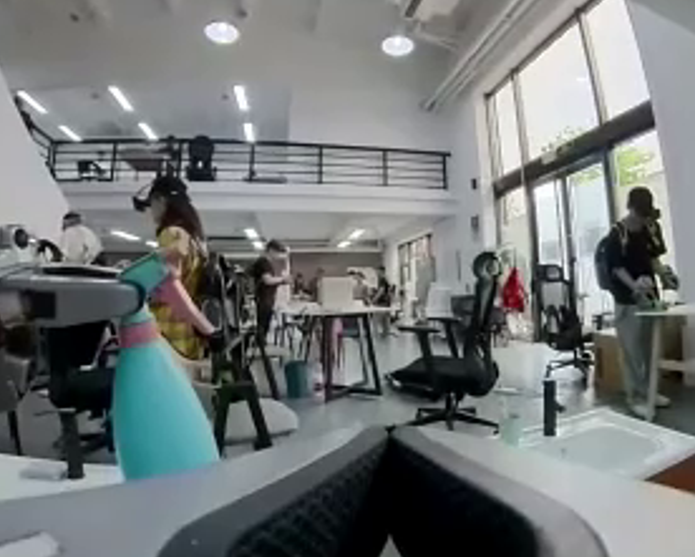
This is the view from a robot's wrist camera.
1. How far from the camera would you say the bottle at <159, 401> is?
a) 18 cm
b) 27 cm
b
2. Which of these two is further from the camera: pixel <623, 124>, pixel <620, 293>?
a) pixel <620, 293>
b) pixel <623, 124>
b
3. Checking: how far is pixel <94, 417> from my camera right now?
a) 194 cm
b) 134 cm
a
4. Which would the camera see as farther away: pixel <653, 401> or pixel <227, 13>?
a) pixel <653, 401>
b) pixel <227, 13>
b
5. What's the distance to pixel <109, 46> from the camera position?
a) 635 cm
b) 295 cm
a
6. How far is pixel <361, 89> from me, looking through this camera?
a) 713 cm
b) 481 cm
c) 1056 cm
a
